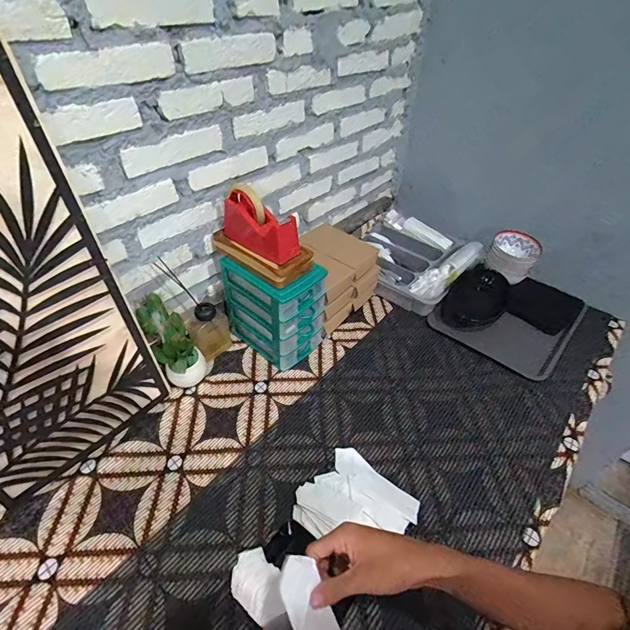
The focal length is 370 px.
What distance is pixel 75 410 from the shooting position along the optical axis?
624mm

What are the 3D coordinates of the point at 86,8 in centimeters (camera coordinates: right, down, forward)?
(-27.9, -37.4, 45.6)

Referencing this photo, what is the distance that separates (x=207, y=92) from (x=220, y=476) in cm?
65.3

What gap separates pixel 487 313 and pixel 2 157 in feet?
3.565

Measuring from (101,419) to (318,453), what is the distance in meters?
0.394

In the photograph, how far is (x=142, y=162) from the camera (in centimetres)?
59.8

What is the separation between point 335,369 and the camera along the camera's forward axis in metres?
0.822

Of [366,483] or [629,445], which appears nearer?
[366,483]

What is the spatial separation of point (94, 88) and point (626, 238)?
3.744ft

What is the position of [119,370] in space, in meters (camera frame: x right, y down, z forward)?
(-0.349, 0.098, 0.665)

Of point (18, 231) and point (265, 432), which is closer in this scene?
point (18, 231)

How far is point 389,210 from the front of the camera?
47.73 inches

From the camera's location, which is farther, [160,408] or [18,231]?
[160,408]

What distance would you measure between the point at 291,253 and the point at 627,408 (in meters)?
1.361

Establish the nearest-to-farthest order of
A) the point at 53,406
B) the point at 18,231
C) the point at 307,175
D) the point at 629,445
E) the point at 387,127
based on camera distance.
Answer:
the point at 18,231, the point at 53,406, the point at 307,175, the point at 387,127, the point at 629,445

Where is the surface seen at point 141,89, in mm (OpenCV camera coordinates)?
(-253, -328, 543)

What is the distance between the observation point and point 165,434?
2.304 ft

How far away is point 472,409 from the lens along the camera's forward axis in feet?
2.450

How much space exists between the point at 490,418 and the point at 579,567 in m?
0.980

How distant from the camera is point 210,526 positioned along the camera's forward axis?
587 millimetres

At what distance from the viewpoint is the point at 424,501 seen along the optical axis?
2.040 feet

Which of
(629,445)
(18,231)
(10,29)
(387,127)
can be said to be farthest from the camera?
(629,445)

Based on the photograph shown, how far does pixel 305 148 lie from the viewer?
85.7cm
